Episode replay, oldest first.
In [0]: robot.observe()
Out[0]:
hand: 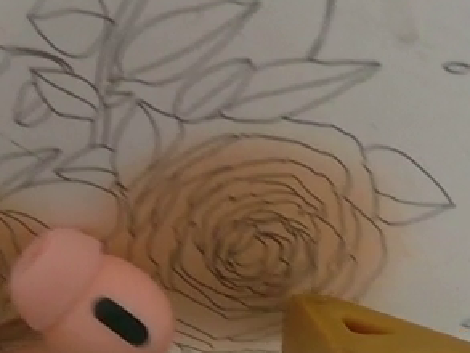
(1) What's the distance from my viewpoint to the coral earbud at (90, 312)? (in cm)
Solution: Approx. 8.1 cm
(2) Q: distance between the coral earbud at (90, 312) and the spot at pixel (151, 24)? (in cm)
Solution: Approx. 3.7 cm
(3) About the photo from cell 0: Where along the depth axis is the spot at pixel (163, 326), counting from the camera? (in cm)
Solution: Approx. 8.4 cm
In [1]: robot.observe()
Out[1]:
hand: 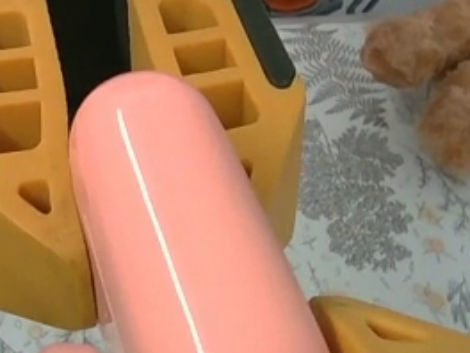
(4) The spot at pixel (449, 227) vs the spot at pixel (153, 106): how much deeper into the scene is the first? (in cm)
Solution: Approx. 48.3 cm
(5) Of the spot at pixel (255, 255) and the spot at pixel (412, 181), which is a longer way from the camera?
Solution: The spot at pixel (412, 181)
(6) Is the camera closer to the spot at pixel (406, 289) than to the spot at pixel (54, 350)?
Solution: No
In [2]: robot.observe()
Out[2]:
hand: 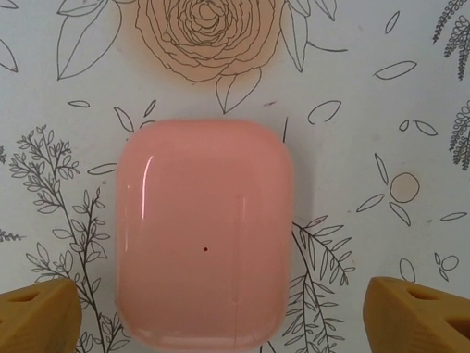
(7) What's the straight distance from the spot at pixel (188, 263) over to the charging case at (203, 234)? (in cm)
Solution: Approx. 0.8 cm
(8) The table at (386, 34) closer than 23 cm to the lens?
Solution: Yes
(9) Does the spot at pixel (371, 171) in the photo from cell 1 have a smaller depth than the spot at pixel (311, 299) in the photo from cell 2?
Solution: No
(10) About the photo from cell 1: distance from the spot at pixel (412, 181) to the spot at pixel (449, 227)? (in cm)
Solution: Approx. 4.8 cm
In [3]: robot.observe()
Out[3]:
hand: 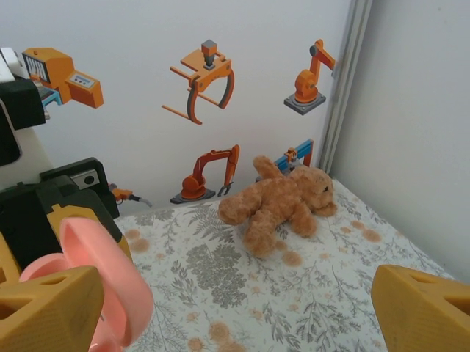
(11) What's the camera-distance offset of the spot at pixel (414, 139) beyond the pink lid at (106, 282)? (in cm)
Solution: Approx. 53.2 cm
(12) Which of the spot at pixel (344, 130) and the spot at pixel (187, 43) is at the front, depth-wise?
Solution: The spot at pixel (187, 43)
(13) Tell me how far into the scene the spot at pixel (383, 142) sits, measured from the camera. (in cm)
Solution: Approx. 71.5 cm
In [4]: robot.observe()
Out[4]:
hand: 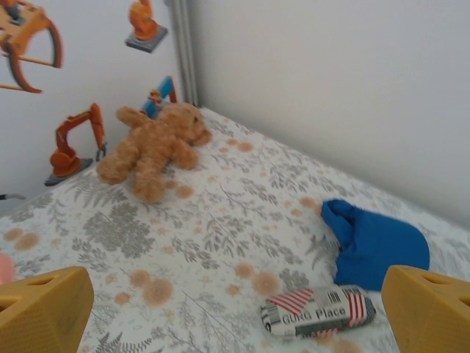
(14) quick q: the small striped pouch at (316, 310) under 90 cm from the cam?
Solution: Yes
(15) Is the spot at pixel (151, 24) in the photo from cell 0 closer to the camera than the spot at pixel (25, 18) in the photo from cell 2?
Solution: Yes
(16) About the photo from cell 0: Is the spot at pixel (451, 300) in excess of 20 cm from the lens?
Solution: No
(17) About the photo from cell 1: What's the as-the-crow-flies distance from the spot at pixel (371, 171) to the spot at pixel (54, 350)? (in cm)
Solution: Approx. 29.5 cm
